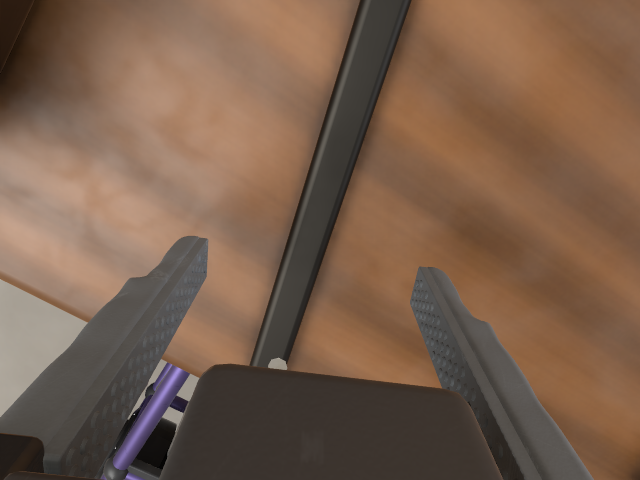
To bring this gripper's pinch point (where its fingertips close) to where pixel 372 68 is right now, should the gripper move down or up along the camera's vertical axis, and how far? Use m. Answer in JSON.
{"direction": "up", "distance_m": 0.076}

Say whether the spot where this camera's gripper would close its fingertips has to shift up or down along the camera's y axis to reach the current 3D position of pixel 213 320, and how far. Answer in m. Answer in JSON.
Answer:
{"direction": "down", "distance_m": 0.027}

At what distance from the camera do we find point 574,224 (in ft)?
0.63

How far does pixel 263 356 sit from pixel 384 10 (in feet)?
0.52

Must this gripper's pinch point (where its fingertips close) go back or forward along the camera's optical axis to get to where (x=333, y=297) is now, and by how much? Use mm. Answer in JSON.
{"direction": "forward", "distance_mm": 37}

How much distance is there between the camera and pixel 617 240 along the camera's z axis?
0.19 m

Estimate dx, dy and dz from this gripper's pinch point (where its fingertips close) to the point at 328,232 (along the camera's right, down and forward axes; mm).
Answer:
(7, -16, 17)

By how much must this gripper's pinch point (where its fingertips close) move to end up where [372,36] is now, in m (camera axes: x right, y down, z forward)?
(0.022, -0.086, -0.012)

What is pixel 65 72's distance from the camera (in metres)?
0.17

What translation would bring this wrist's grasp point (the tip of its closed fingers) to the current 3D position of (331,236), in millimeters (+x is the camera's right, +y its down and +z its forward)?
(8, -14, 25)

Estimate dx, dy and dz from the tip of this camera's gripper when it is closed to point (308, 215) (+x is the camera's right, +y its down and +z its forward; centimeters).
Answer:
(-0.2, -2.3, 1.3)

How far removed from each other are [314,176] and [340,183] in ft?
0.04

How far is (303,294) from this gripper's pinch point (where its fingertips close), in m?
0.03

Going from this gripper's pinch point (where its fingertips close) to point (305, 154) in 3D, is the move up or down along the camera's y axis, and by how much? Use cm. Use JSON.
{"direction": "up", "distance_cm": 4.8}

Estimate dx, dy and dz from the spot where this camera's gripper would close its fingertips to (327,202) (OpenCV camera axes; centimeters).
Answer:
(0.6, -2.8, 1.1)

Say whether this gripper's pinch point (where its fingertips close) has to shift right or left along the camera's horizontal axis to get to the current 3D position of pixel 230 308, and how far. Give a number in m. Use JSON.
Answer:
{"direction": "left", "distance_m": 0.040}

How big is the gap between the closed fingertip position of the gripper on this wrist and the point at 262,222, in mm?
38

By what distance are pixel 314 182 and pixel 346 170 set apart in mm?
14

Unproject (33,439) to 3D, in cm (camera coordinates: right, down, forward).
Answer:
(-4.6, 3.2, 6.9)

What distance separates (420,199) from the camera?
0.613ft
